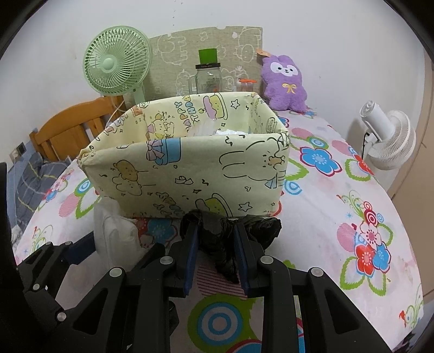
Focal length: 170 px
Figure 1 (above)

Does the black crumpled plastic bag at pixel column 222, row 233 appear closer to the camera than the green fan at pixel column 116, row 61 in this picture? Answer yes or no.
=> Yes.
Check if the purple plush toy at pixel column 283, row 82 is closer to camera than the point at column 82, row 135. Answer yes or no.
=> Yes.
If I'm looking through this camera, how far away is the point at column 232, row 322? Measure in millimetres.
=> 101 mm.
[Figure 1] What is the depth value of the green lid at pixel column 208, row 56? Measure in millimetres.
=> 355 mm.
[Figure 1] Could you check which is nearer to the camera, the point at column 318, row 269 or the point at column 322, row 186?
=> The point at column 318, row 269.
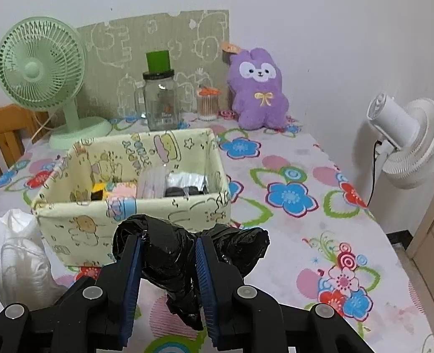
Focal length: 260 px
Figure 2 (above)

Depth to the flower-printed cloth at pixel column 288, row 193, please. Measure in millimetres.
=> 384 mm.
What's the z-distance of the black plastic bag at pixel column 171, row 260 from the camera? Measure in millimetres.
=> 112 mm.
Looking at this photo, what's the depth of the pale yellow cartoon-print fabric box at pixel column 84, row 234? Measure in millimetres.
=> 222 mm.
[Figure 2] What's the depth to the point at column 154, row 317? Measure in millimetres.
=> 217 mm.
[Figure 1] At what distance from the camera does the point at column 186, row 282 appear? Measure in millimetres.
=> 68 mm.
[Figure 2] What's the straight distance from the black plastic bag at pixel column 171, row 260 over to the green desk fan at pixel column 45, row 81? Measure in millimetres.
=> 485 mm.
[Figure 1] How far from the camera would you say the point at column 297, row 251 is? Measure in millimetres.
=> 142 mm.
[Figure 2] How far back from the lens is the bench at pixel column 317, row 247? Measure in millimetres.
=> 290 mm.
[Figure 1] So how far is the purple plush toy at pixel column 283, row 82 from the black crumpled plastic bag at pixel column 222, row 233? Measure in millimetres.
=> 473 mm.
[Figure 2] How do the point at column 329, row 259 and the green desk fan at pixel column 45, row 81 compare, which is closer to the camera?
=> The point at column 329, row 259.
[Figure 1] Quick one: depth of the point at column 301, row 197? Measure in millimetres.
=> 191 mm.
